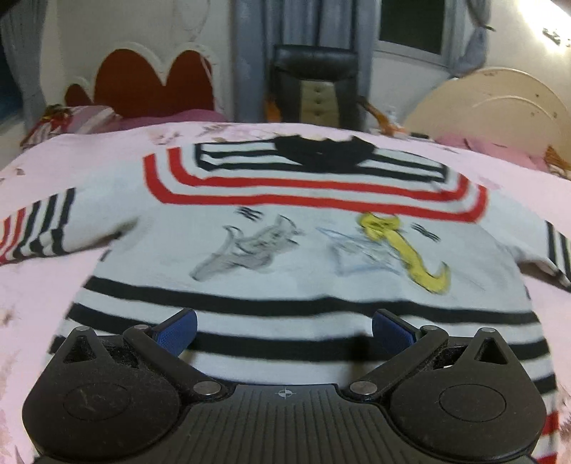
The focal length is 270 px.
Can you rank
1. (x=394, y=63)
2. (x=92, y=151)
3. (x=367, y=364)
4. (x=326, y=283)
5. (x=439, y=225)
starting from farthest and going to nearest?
(x=394, y=63)
(x=92, y=151)
(x=439, y=225)
(x=326, y=283)
(x=367, y=364)

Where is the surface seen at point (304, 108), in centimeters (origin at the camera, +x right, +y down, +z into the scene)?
(9.7, -72.3, 125.6)

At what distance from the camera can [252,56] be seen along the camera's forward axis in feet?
4.067

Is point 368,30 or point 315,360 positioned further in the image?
point 368,30

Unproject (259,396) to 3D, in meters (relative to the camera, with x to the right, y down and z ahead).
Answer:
(-0.007, 0.038, 0.061)

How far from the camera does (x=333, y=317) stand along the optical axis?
0.190m

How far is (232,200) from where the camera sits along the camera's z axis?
298 millimetres

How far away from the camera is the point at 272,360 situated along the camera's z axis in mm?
168

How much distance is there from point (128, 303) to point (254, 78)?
153.8 centimetres

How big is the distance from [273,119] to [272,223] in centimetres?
92.4

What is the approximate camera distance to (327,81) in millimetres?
1203

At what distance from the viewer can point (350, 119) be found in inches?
52.31

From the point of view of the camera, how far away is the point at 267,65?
128.2cm

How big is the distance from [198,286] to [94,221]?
0.601 ft

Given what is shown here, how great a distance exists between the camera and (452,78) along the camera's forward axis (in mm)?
1222

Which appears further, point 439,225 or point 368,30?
point 368,30

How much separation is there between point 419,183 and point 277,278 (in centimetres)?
26.2

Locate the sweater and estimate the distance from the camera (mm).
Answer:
(285, 250), 244 mm
